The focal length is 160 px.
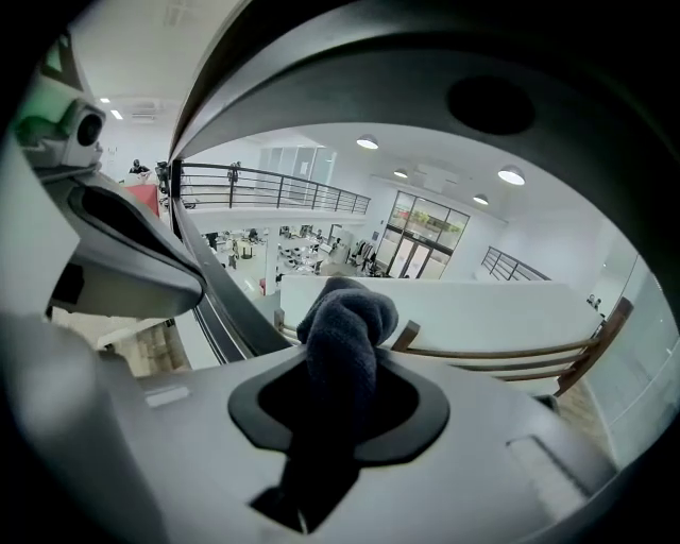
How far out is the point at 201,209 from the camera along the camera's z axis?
228.3 centimetres

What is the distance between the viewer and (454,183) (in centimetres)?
439.1

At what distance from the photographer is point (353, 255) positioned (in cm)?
850.2

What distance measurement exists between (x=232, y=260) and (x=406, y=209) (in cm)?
807.0

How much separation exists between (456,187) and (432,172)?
1601 millimetres

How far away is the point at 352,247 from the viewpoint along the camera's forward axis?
859.9 cm

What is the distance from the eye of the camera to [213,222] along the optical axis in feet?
8.136

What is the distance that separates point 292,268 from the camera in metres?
5.434

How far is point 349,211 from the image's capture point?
6.708 m

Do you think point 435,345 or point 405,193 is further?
point 405,193

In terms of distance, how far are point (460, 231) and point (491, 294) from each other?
20.801 ft

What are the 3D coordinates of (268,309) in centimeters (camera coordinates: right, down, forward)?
(-224.9, 127.7, 436.4)

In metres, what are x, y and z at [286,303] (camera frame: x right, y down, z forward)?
(-1.049, 0.666, 2.745)

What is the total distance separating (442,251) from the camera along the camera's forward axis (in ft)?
21.367

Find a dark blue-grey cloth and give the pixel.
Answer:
(345, 329)

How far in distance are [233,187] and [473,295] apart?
4.111 meters

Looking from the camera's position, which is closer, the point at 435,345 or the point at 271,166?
the point at 435,345

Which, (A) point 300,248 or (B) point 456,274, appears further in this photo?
(B) point 456,274
